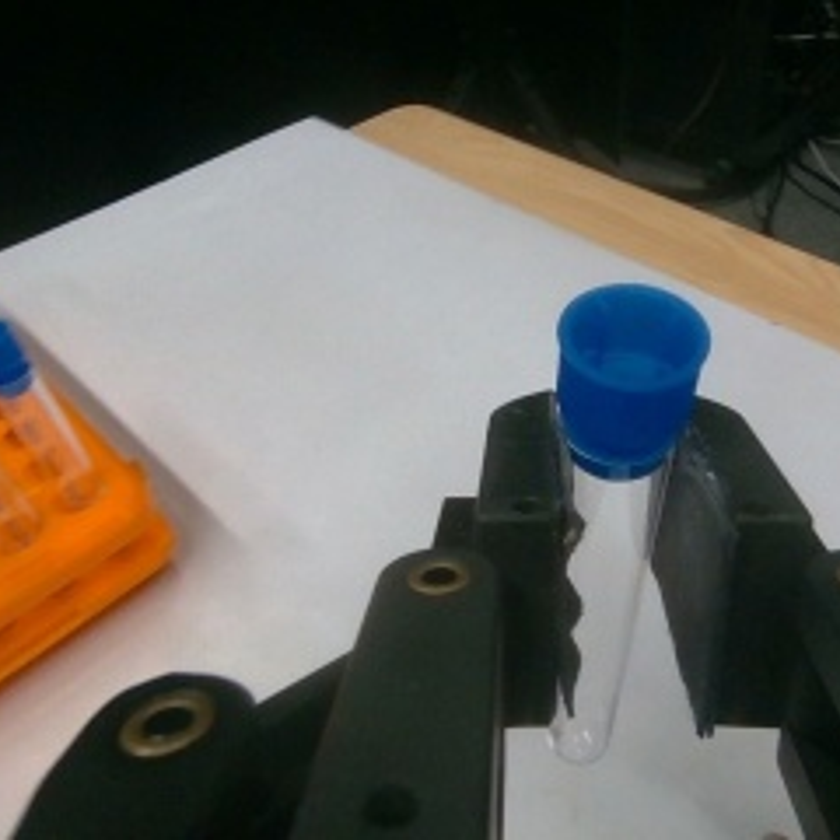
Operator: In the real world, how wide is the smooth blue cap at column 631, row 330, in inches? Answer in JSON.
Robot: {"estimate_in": 0.5}
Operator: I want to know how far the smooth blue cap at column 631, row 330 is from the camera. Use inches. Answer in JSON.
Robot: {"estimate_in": 2.7}
